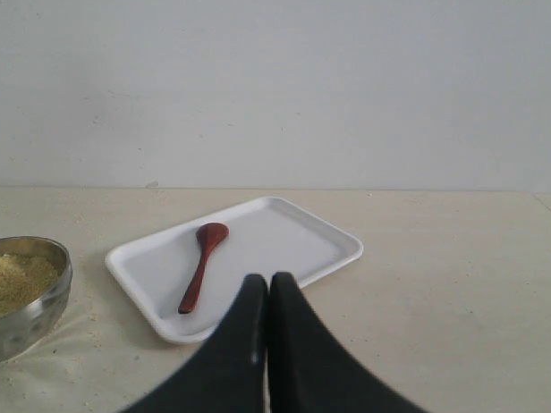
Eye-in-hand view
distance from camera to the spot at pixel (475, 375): 37.6cm
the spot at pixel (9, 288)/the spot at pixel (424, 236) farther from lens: the spot at pixel (424, 236)
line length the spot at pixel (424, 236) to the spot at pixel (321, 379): 53.4cm
